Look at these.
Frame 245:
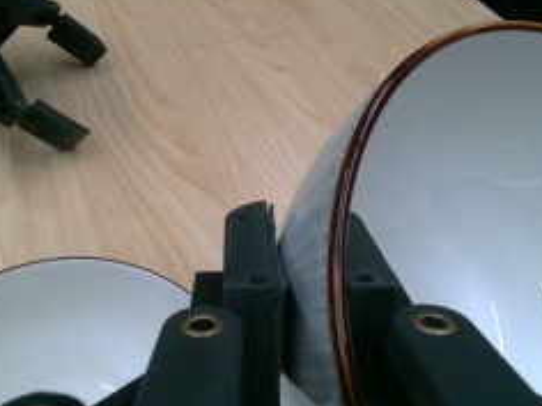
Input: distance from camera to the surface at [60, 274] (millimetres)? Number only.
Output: 221
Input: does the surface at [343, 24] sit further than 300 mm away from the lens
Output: yes
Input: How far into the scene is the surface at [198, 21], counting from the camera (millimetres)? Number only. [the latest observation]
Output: 449
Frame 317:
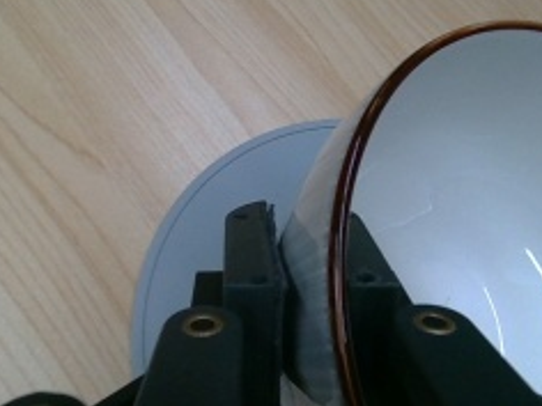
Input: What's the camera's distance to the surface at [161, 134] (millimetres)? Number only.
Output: 188
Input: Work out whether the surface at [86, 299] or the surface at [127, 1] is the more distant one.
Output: surface at [127, 1]
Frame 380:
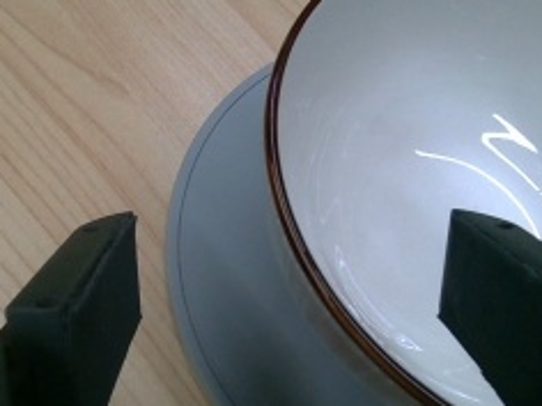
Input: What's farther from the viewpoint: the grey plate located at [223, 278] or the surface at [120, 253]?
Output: grey plate located at [223, 278]
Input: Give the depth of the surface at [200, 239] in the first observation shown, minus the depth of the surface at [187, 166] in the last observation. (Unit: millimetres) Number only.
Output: 142
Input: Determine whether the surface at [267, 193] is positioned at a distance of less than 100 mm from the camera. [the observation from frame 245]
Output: no
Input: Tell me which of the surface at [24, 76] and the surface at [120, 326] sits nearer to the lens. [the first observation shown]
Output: surface at [120, 326]
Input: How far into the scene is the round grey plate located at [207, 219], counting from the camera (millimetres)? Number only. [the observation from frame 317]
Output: 172
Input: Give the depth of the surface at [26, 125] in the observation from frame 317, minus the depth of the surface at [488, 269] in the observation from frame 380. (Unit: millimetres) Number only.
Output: 94
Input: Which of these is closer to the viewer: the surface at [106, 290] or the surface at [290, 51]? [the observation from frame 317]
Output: surface at [106, 290]
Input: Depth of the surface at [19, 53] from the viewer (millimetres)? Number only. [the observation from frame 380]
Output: 172
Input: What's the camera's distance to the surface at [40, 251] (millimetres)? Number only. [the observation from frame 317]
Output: 162
